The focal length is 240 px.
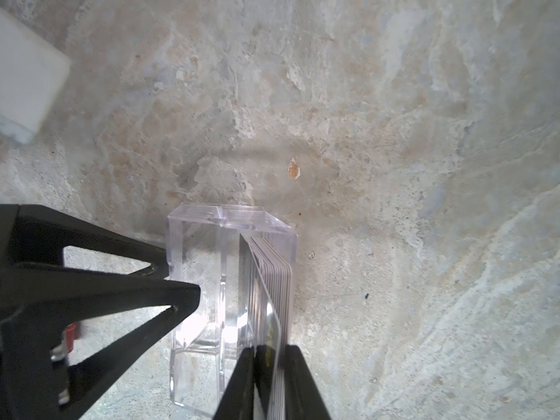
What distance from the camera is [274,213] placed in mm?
160

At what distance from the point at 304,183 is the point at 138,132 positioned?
11.9 centimetres

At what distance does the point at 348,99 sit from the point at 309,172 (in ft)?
0.155

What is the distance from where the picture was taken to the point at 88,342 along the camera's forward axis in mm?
181

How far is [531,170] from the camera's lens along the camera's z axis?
0.147 meters

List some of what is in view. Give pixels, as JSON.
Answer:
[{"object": "small clear plastic box", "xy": [200, 262]}]

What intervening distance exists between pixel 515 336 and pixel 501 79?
0.488 feet

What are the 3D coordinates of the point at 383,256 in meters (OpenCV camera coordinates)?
(0.068, 0.030, 0.157)

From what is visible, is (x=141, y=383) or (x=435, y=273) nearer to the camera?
(x=435, y=273)

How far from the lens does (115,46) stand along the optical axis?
16.0 centimetres

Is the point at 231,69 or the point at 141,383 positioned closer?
the point at 231,69

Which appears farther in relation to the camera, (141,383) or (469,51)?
(141,383)

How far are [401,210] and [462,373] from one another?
0.375ft

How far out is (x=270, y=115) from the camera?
0.156 m

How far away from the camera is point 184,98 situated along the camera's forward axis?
159mm

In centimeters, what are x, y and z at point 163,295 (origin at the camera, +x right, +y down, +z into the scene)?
(-5.8, 4.0, 11.3)

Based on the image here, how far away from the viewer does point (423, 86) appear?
5.81 inches

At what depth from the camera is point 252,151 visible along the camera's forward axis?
158mm
